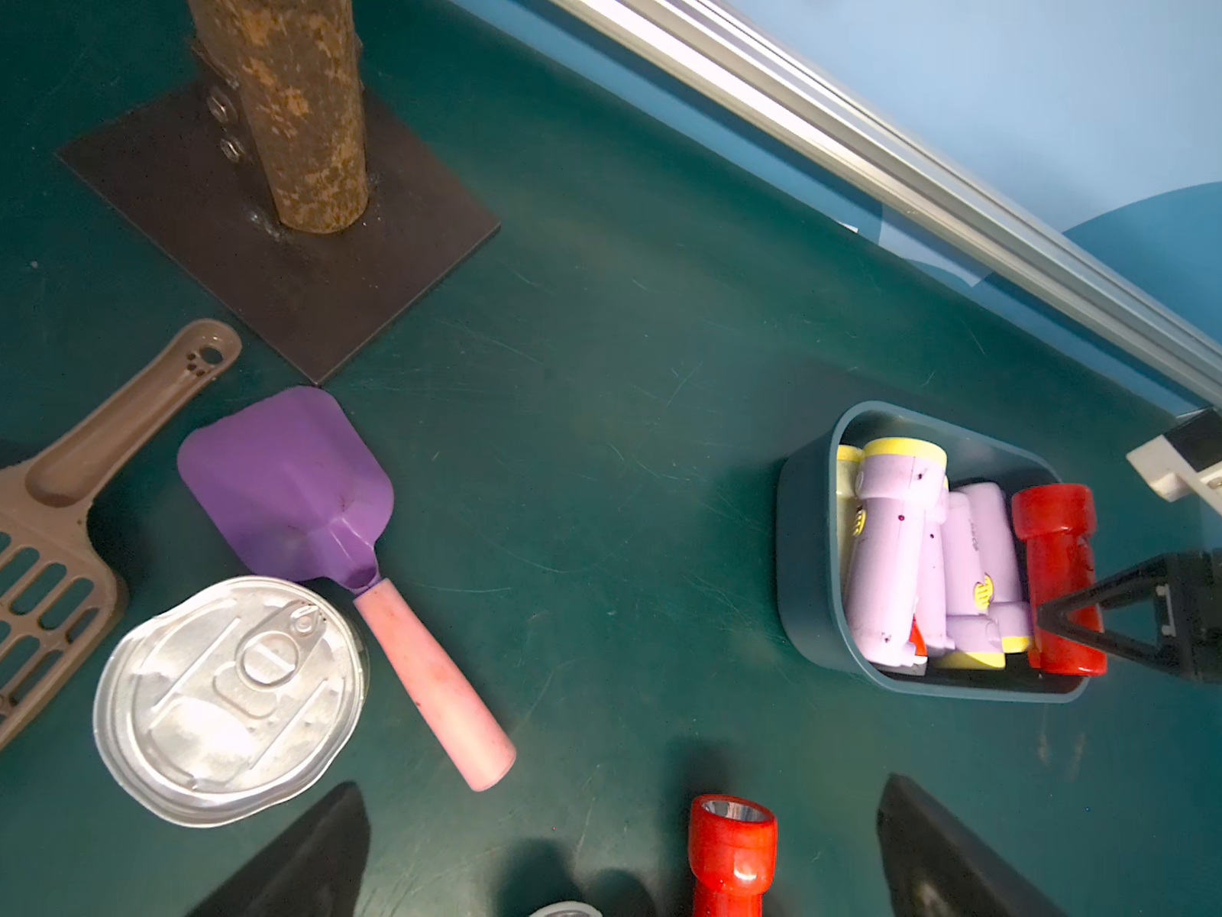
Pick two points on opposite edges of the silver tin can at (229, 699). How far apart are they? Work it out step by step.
Real span ≈ 7.2 cm
Opposite edges: (178, 606), (286, 800)
Apparent span = √((286 − 178)² + (800 − 606)²) = 222 px
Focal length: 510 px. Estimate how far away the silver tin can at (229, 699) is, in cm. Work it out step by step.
Distance from the camera = focal length × real span / apparent span = 510 × 7.2 / 222 = 16.5 cm
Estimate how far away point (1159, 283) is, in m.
0.488
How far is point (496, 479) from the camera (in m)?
0.284
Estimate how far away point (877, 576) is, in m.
0.291
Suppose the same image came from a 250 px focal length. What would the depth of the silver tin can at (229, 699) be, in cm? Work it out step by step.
Distance from the camera = focal length × real span / apparent span = 250 × 7.2 / 222 = 8.1 cm
